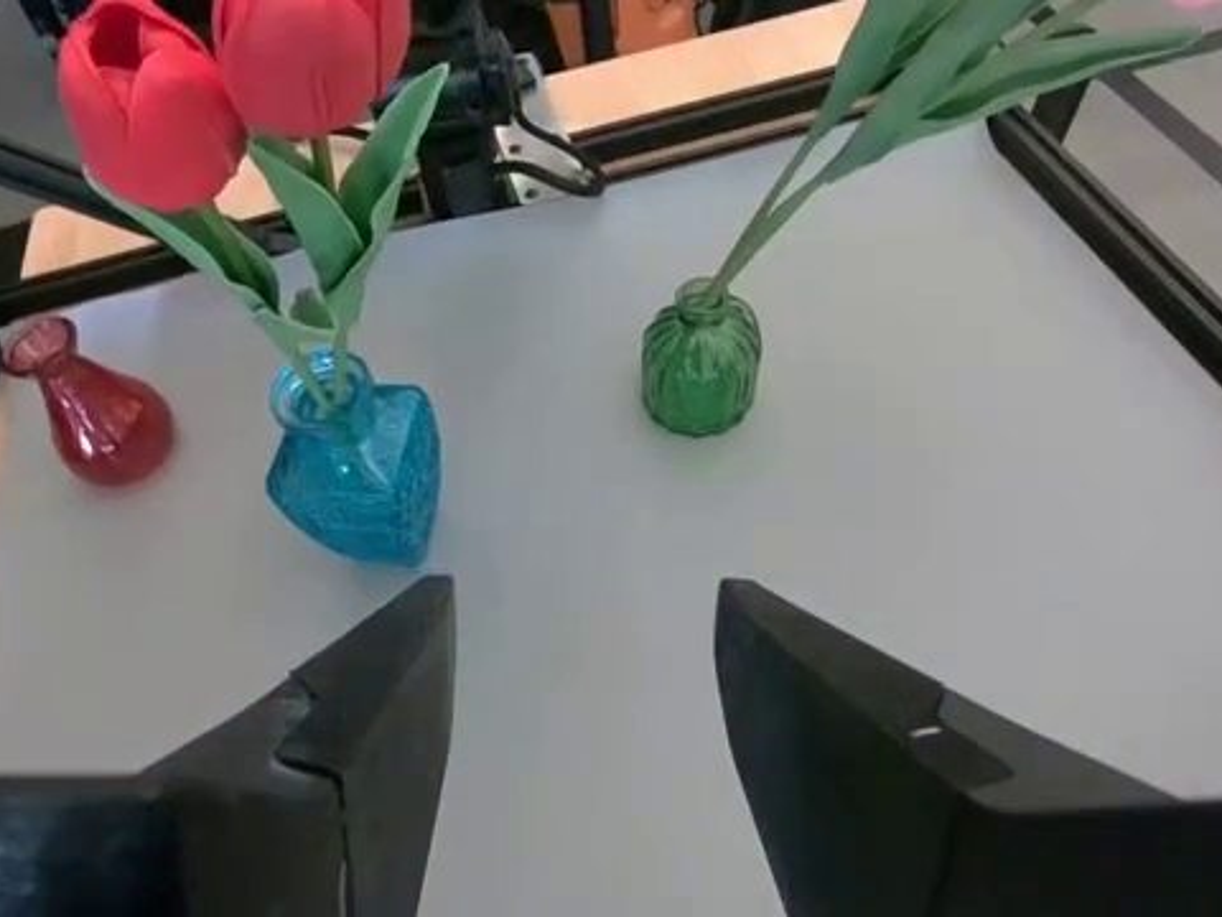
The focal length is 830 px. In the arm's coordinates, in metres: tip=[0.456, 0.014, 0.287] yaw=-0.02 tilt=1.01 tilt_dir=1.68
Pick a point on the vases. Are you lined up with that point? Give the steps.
Vases: at (352, 472)
Going straight down, the gripper lands: below the image
Gap right in the image ≈ -0.122 m
Gap up in the image ≈ 0.168 m
Image right, in the arm's axes = (cos(yaw), sin(yaw)) = (cos(-0.02), sin(-0.02)) = (1.000, -0.020)
Image up, in the arm's axes = (-sin(yaw), cos(yaw)) = (0.020, 1.000)
Move = gap right · image right + gap up · image up = -0.122 · (1.000, -0.020) + 0.168 · (0.020, 1.000) = (-0.119, 0.170) m
New position = tip + move = (0.456, 0.014) + (-0.119, 0.170) = (0.337, 0.184) m
Distance to move = √((-0.119)² + 0.170²) = 0.208 m
Lined up (within 0.02 m)? 0.208 ≥ 0.02, so no
